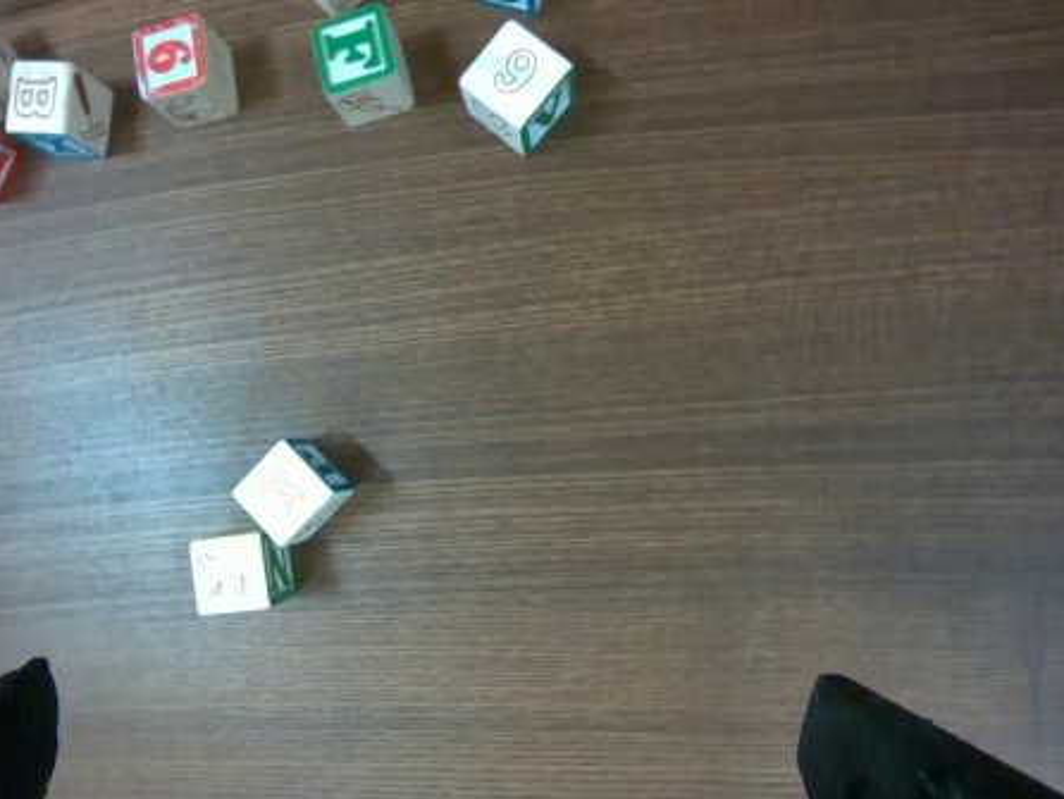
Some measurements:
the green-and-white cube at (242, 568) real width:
0.037 meters
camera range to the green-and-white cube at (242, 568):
0.297 meters
